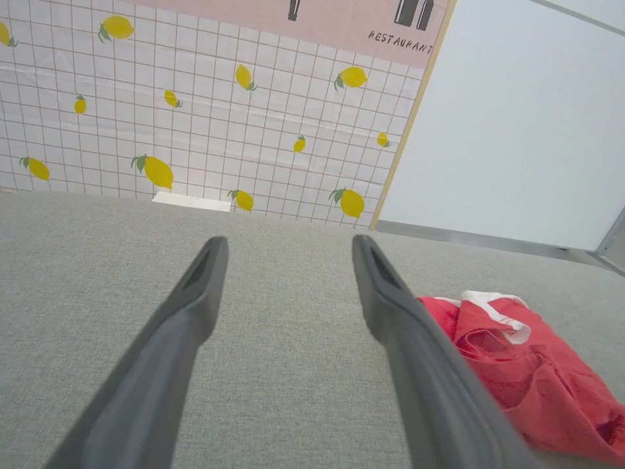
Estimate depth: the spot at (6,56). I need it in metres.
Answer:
0.650 metres
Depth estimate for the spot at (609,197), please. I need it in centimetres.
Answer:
134.7 centimetres
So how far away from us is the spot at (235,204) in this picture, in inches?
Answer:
37.4 inches
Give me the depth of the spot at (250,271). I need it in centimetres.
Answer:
32.5 centimetres
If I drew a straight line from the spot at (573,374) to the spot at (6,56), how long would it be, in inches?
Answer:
45.0 inches
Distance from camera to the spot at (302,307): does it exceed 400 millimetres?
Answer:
No
